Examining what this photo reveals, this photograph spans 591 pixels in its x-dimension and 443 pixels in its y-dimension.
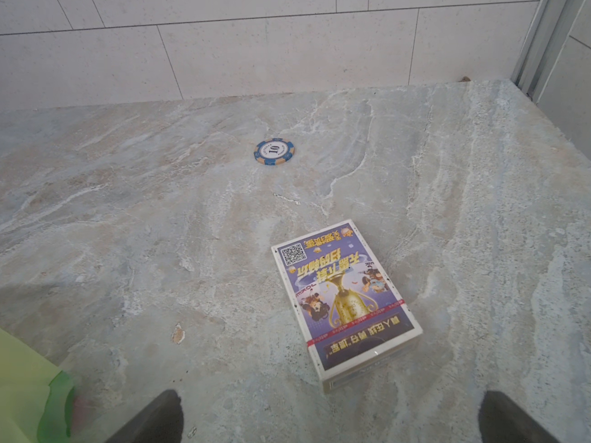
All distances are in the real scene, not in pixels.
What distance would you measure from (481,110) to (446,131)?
2.54 inches

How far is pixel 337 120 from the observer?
1.141 feet

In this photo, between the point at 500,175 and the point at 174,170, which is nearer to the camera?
the point at 500,175

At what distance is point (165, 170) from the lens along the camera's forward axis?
0.319 meters

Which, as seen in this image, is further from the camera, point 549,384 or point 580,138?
point 580,138

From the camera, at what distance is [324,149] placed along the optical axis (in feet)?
1.021

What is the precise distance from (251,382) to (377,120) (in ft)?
0.915

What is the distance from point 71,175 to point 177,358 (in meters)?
0.240

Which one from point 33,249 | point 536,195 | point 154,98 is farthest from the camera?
point 154,98

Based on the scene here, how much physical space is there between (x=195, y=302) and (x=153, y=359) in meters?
0.038

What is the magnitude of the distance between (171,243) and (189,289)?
0.158 ft

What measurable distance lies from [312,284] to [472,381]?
10.1 cm

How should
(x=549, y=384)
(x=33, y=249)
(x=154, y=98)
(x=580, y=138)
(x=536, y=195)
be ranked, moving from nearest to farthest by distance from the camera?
1. (x=549, y=384)
2. (x=536, y=195)
3. (x=33, y=249)
4. (x=580, y=138)
5. (x=154, y=98)

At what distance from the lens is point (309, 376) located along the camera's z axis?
0.549ft

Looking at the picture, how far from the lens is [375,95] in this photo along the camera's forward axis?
0.379 metres

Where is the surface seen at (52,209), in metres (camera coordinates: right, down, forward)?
(-0.213, -0.010, 0.298)

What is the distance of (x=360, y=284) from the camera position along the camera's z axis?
0.178 m

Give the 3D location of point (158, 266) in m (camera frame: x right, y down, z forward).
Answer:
(-0.098, 0.031, 0.236)

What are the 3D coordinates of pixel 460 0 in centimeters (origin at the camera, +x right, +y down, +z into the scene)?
(19.4, -24.1, 34.1)

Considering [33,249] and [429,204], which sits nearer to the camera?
[429,204]

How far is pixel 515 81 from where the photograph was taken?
384mm

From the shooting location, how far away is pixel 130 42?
38.9 centimetres

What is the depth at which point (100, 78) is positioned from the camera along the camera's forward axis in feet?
1.357
